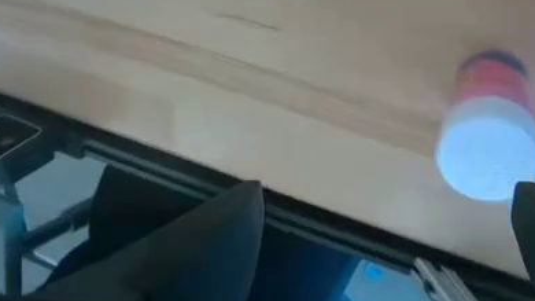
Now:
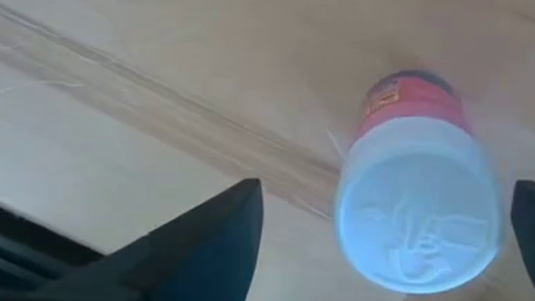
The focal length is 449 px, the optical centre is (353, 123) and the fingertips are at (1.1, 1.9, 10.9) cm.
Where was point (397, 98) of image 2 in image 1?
[474, 81]
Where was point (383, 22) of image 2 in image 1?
[463, 22]
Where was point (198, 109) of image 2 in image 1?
[342, 98]
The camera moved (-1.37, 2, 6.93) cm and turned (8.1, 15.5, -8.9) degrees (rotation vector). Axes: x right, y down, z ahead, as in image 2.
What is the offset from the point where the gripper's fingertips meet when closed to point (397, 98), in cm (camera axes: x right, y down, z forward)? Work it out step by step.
Match in image 1: (474, 81)
Lens distortion: small
Corrected for the turn = (474, 81) rotated by (-8.1, -15.5, 8.9) degrees = (350, 154)
Disparity in y = 154 − 98 = 56 px
Pixels from centre = 154 − 123 = 31 px
Depth = (focal length × move down − pixels from centre × move ahead) ÷ disparity = (449 × 2 − 31 × 6.93) ÷ 56 = (898 − 214.83) ÷ 56 = 683.17 ÷ 56 = 12.2 cm
Right of the camera = (x − centre x) × depth ÷ focal length = (397 − 353) × 12.2 ÷ 449 = 1.2 cm
Down from the camera = (y − centre y) × depth ÷ focal length = (98 − 123) × 12.2 ÷ 449 = -0.7 cm
From the fingertips = (right, down, depth) − fingertips = (1.2, -0.7, 12.2) − (1.1, 1.9, 10.9) = (0.1, -2.6, 1.3) cm
Would closing now pinch that exact spot? no
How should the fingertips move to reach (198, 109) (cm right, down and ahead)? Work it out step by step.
Match in image 1: (342, 98)
Lens distortion: small
Corrected for the turn = (342, 98) rotated by (-8.1, -15.5, 8.9) degrees = (216, 151)
Disparity in y = 151 − 109 = 42 px
Pixels from centre = 151 − 123 = 28 px
Depth = (focal length × move down − pixels from centre × move ahead) ÷ disparity = (449 × 2 − 28 × 6.93) ÷ 42 = (898 − 194.04) ÷ 42 = 703.96 ÷ 42 = 16.8 cm
Right of the camera = (x − centre x) × depth ÷ focal length = (198 − 353) × 16.8 ÷ 449 = -5.8 cm
Down from the camera = (y − centre y) × depth ÷ focal length = (109 − 123) × 16.8 ÷ 449 = -0.5 cm
From the fingertips = (right, down, depth) − fingertips = (-5.8, -0.5, 16.8) − (1.1, 1.9, 10.9) = (-6.9, -2.4, 5.9) cm
Would closing now pinch that exact spot? no
